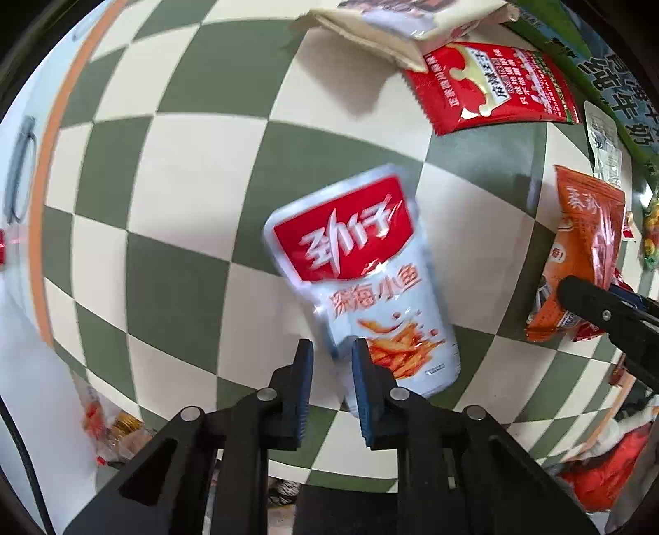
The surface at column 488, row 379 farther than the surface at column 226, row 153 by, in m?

0.036 m

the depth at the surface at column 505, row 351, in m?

0.135 m

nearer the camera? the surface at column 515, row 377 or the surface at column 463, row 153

The surface at column 463, row 153

